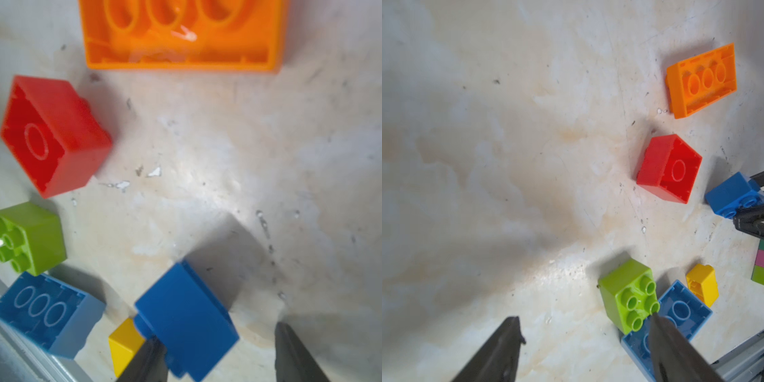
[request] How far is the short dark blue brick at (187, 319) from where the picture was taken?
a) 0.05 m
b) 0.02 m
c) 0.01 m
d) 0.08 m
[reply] d
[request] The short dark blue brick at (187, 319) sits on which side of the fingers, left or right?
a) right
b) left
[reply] b
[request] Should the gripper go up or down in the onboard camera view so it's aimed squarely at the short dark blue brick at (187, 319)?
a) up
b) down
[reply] a
